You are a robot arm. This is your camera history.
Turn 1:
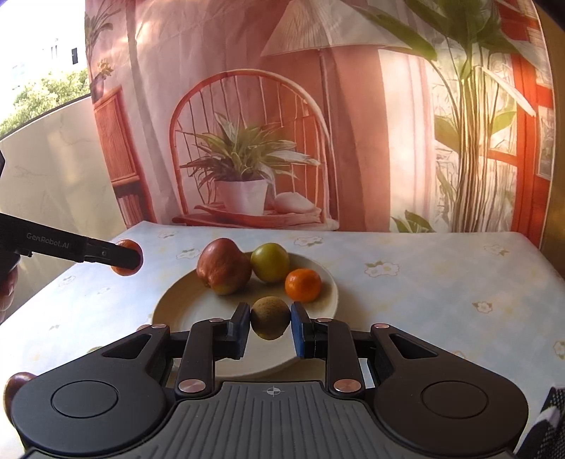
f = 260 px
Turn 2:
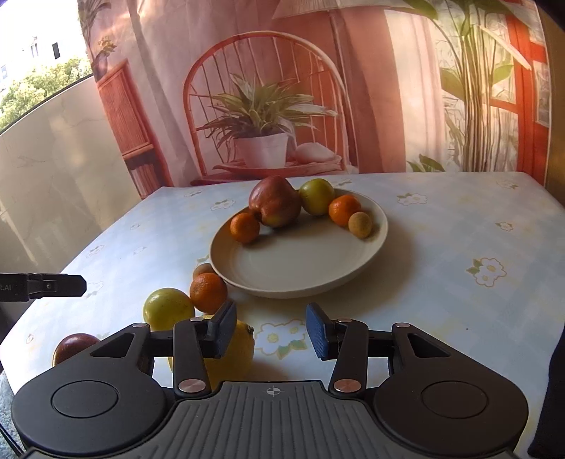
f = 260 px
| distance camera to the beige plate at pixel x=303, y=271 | 25.8 cm |
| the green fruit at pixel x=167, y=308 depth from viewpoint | 20.7 cm |
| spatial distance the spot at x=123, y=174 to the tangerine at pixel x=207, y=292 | 98.1 cm |
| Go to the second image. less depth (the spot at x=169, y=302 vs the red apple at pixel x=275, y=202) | the spot at x=169, y=302 |
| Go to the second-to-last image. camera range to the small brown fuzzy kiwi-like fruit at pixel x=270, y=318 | 12.9 cm |
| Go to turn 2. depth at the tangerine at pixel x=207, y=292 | 22.9 cm |
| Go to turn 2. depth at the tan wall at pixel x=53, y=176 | 76.3 cm |
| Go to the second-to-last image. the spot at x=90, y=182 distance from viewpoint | 87.6 cm |
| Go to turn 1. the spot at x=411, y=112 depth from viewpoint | 38.3 cm |
